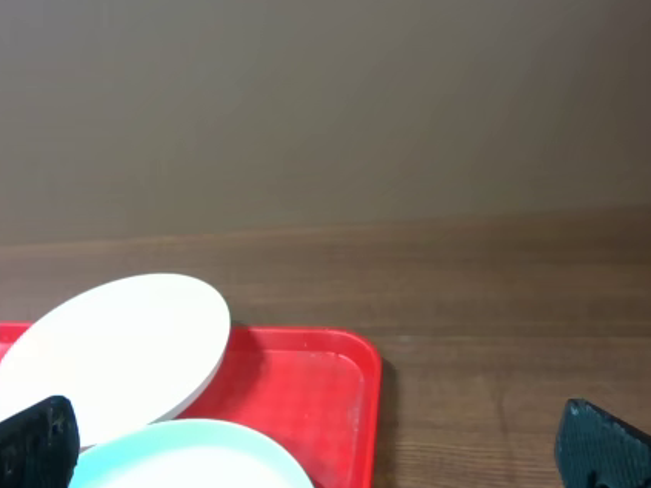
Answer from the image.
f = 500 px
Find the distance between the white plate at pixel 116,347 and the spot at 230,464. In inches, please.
Straight line: 6.9 inches.

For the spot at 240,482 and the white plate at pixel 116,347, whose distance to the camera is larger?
That would be the white plate at pixel 116,347.

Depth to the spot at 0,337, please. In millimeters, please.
It's about 469 millimeters away.

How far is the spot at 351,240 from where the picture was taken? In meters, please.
0.583 meters from the camera.

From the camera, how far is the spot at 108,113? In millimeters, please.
591 millimeters, roughly.

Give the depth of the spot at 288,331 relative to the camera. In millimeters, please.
About 408 millimeters.

